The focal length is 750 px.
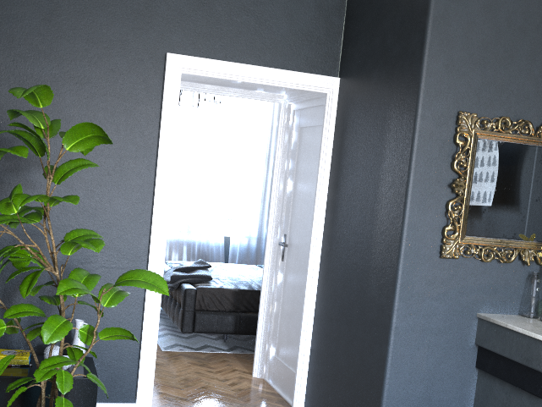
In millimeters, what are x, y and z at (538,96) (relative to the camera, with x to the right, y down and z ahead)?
(1435, -569, 4115)

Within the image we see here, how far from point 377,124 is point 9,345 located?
2.55 meters

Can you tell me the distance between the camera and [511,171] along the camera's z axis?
4.07 m

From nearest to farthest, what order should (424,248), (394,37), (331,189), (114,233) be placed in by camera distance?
(424,248), (394,37), (114,233), (331,189)

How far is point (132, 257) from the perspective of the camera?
4638 millimetres

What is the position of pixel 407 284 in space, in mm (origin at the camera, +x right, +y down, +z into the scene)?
(717, 429, 3952)

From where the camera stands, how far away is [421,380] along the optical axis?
158 inches

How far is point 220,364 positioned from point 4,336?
7.22ft

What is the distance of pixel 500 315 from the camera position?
4098 millimetres

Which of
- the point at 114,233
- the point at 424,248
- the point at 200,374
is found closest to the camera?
the point at 424,248

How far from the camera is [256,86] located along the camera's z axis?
5462 mm

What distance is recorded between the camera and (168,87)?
4612mm

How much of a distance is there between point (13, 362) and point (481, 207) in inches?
107

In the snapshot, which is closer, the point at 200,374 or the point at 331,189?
the point at 331,189

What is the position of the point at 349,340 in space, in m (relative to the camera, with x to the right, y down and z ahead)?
(0.47, 0.81, 4.42)

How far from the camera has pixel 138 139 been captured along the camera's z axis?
15.1 ft

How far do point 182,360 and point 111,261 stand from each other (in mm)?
1867

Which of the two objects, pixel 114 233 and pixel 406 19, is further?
pixel 114 233

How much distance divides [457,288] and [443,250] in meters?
0.25

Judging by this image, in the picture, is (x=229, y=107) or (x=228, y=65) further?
(x=229, y=107)

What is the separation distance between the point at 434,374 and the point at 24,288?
7.16 ft

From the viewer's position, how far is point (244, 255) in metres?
9.62

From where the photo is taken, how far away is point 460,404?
410 centimetres
